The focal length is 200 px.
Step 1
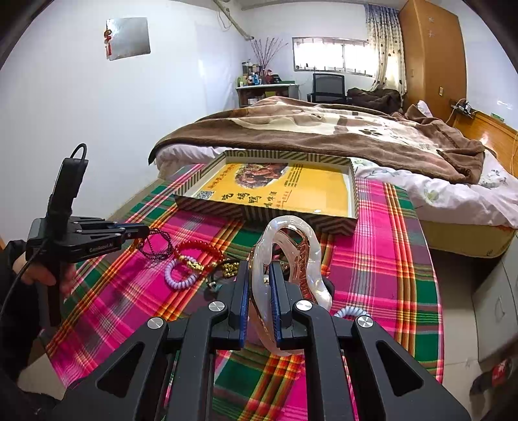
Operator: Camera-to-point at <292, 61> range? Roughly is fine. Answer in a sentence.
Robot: In this image, the depth of the point at <292, 61> is roughly 2.1 metres.
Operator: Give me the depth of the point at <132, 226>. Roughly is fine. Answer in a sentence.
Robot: The range from the camera to the point at <132, 226> is 0.2 metres.
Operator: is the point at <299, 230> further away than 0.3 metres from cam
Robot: No
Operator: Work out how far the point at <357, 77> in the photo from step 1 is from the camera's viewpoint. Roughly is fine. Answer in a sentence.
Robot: The point at <357, 77> in the photo from step 1 lies at roughly 1.9 metres from the camera.
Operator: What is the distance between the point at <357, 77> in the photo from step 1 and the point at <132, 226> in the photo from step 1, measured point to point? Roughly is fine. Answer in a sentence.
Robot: A string stretched from the point at <357, 77> in the photo from step 1 to the point at <132, 226> in the photo from step 1 would measure 2.9 metres.
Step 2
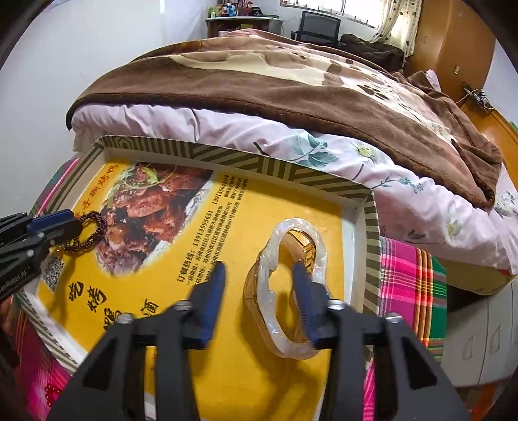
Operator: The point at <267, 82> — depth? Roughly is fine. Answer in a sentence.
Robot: The estimated depth of the point at <267, 82> from the camera is 0.5 metres.
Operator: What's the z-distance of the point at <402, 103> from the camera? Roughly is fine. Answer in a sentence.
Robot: In camera coordinates, the point at <402, 103> has a depth of 0.6 metres.
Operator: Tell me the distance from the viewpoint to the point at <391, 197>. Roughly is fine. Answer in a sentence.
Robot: The estimated depth of the point at <391, 197> from the camera is 0.3 metres.
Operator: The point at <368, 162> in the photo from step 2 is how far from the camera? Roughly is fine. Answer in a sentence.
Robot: The distance between the lens and the point at <368, 162> in the photo from step 2 is 0.3 metres.
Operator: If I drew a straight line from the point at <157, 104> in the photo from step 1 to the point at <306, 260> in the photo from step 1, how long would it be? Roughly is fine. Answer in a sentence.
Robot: From the point at <157, 104> in the photo from step 1 to the point at <306, 260> in the photo from step 1 it is 1.8 metres.
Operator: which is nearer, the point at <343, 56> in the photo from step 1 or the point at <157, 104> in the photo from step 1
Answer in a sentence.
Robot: Of the point at <343, 56> in the photo from step 1 and the point at <157, 104> in the photo from step 1, the lower depth value goes to the point at <157, 104> in the photo from step 1.
